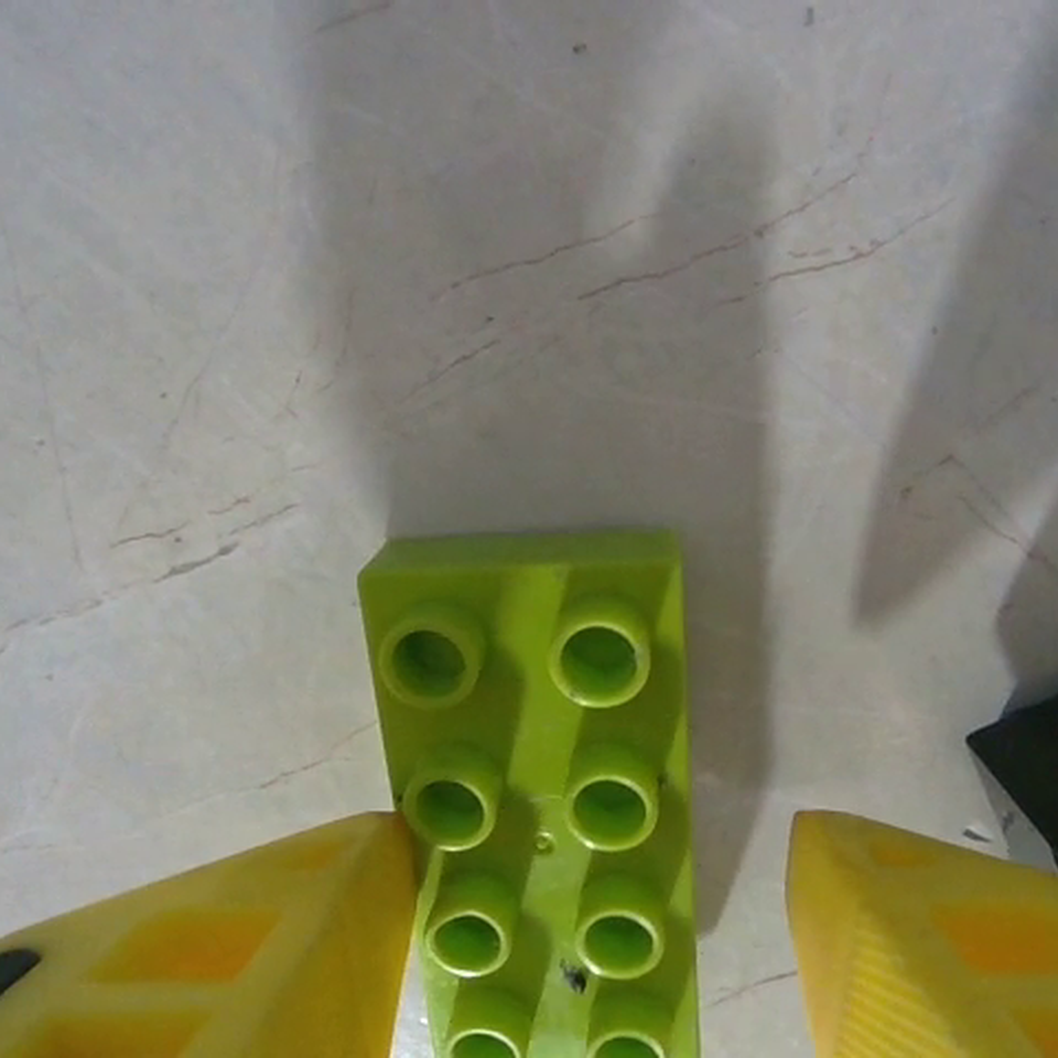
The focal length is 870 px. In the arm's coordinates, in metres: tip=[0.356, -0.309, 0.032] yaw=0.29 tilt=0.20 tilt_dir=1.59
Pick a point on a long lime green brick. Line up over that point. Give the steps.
Long lime green brick: at (527, 660)
Where the gripper would land: (598, 859)
Offset right in the picture ≈ -0.007 m
Offset up in the picture ≈ 0.025 m
Picture right, in the arm's axes = (cos(yaw), sin(yaw)) = (cos(0.29), sin(0.29)) = (0.958, 0.286)
Picture up, in the arm's axes = (-sin(yaw), cos(yaw)) = (-0.286, 0.958)
Move = offset right * picture right + offset up * picture up = -0.007 * (0.958, 0.286) + 0.025 * (-0.286, 0.958) = (-0.014, 0.022) m
Goal = tip + move = (0.356, -0.309) + (-0.014, 0.022) = (0.342, -0.287) m
Distance to move = sqrt((-0.014)^2 + 0.022^2) = 0.026 m
Lined up before the move (within 0.02 m)? 0.026 >= 0.02, so no
